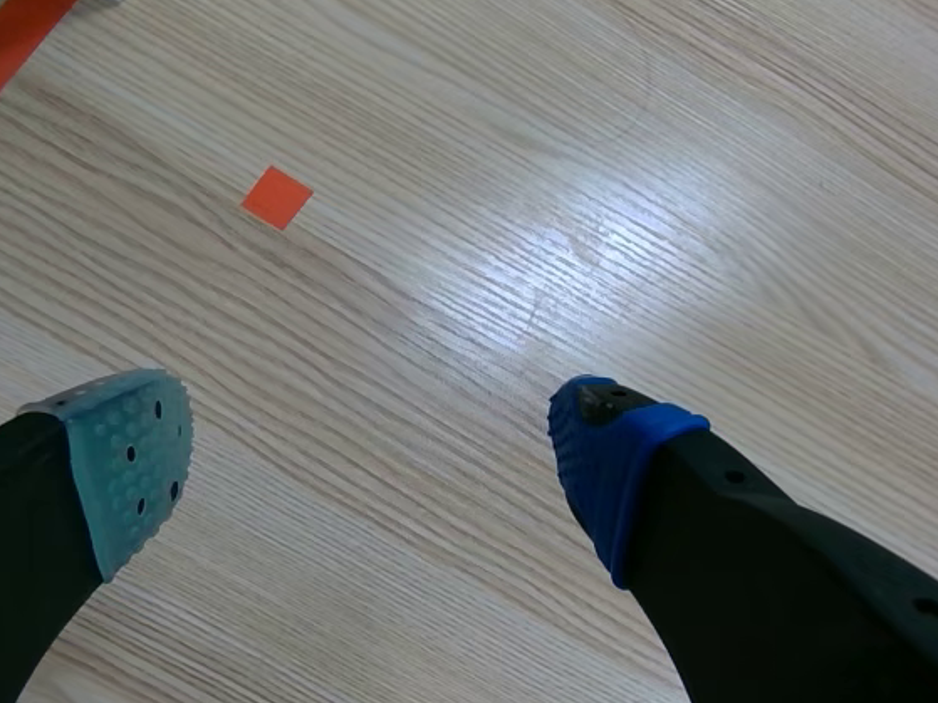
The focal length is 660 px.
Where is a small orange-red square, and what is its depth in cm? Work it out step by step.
Location: (277, 198)
Opposite edges: (255, 183), (298, 212)
Apparent span = sqrt((298 - 255)^2 + (212 - 183)^2) = 52 px
True span: about 2.0 cm
Distance from the camera = focal length * true span / apparent span = 660 * 2.0 / 52 = 25.4 cm
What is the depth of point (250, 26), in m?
0.264
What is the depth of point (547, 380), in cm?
25.8
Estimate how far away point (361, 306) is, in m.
0.253
